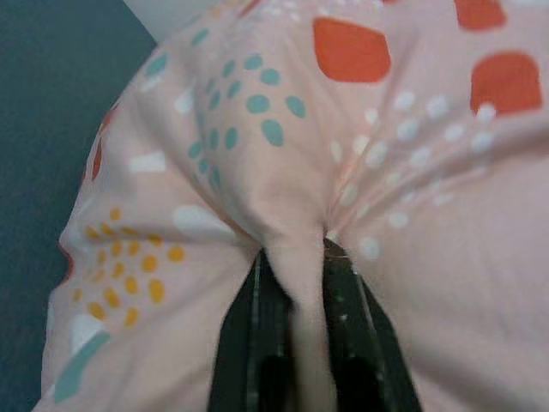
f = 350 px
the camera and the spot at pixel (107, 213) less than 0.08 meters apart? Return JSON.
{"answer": false}
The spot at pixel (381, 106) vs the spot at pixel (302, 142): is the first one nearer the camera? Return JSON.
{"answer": false}
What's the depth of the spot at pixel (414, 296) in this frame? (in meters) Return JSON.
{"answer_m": 0.088}
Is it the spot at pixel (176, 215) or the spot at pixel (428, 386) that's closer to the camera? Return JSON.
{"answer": "spot at pixel (428, 386)"}
